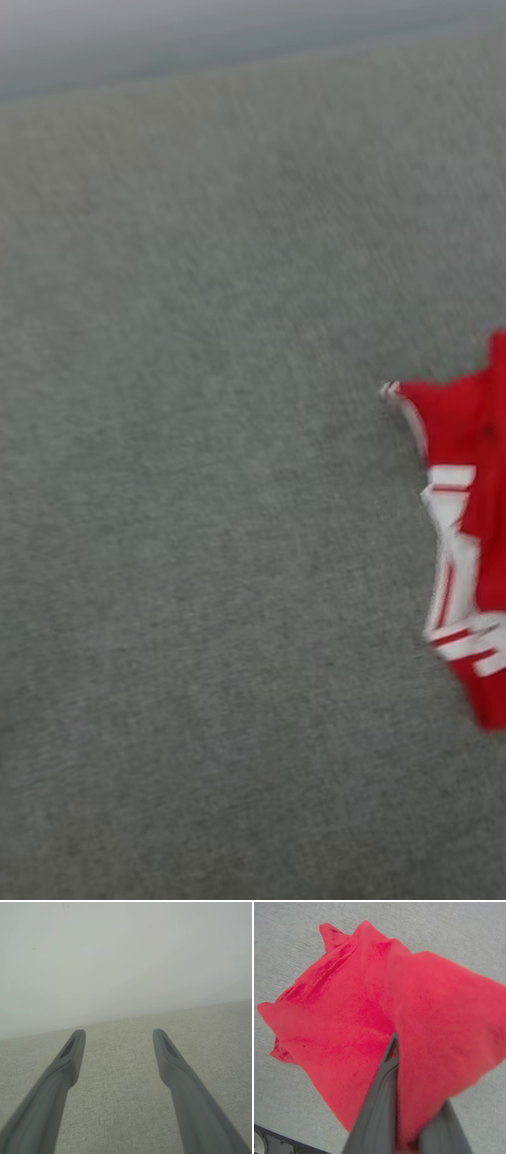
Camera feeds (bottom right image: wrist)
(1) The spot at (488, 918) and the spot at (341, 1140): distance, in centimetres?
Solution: ~39.5 centimetres
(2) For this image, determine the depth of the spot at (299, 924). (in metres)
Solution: ~0.245 metres
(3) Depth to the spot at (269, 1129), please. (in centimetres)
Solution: ~23.5 centimetres
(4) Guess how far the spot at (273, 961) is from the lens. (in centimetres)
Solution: ~23.9 centimetres
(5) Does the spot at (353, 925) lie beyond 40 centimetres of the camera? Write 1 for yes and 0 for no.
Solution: 0
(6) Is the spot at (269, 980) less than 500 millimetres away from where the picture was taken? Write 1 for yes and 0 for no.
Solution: 1
